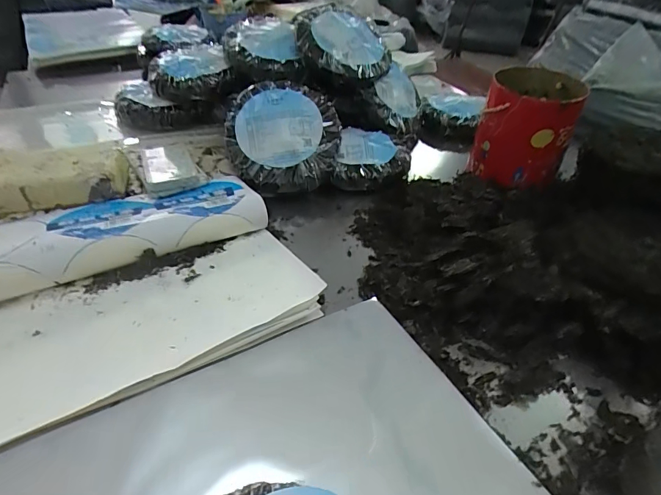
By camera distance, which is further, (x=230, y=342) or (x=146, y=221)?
(x=146, y=221)

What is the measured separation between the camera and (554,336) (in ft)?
1.65

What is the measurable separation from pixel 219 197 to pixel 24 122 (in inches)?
20.75

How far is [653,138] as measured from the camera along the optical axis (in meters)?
0.70

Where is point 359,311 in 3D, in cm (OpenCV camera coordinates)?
(3.6, 8.2, 53.5)

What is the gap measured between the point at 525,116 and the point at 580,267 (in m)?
0.27

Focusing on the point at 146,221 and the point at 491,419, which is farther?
the point at 146,221

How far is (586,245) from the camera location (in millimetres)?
581

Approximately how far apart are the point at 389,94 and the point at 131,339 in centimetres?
70.1

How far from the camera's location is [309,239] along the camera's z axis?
690 millimetres

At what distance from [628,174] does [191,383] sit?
0.66m

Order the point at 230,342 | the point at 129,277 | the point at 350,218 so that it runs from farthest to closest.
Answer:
the point at 350,218 → the point at 129,277 → the point at 230,342

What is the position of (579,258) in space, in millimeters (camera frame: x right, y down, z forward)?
(339, 15, 573)

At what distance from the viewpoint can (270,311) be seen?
514 millimetres

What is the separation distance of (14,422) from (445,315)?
1.565ft

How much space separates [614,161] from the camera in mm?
631

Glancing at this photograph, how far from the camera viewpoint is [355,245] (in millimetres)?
663

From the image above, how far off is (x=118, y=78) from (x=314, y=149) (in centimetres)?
71.7

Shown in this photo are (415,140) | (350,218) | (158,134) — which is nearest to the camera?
(350,218)

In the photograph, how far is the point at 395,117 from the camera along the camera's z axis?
89.0cm

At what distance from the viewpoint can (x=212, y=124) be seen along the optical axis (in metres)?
0.85

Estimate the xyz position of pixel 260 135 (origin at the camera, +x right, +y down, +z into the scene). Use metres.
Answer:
(-0.120, -0.192, 0.723)

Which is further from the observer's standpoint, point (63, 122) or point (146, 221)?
point (63, 122)
